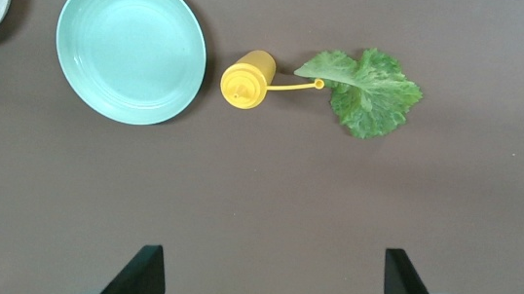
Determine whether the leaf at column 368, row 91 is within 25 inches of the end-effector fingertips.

Yes.

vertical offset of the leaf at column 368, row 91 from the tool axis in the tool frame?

2.3 inches up.

